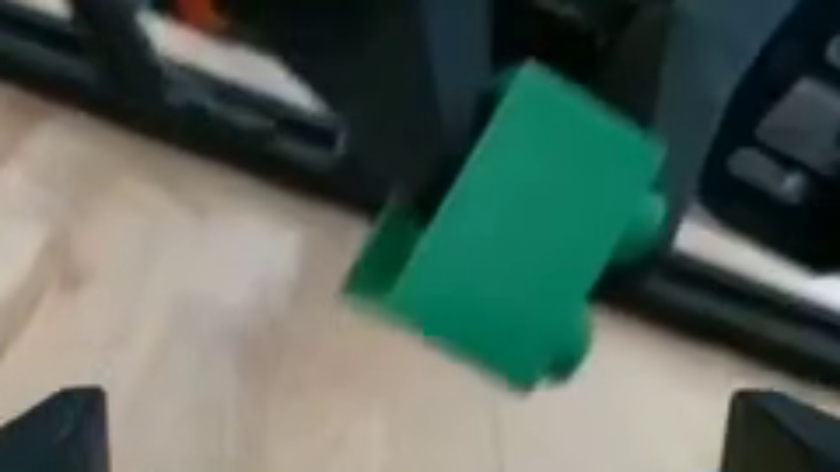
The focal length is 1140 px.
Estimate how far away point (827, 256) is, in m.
0.220
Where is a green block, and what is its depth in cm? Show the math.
Location: (477, 274)
Opposite edges: (445, 346), (597, 100)
Size in the image = √((597 − 445)² + (346 − 100)²) = 289 px
True size ≈ 3.2 cm
Distance = focal length × true size ÷ size in the image = 1140 × 3.2 ÷ 289 = 12.6 cm
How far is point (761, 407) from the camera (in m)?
0.100
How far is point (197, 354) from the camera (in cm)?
42.6
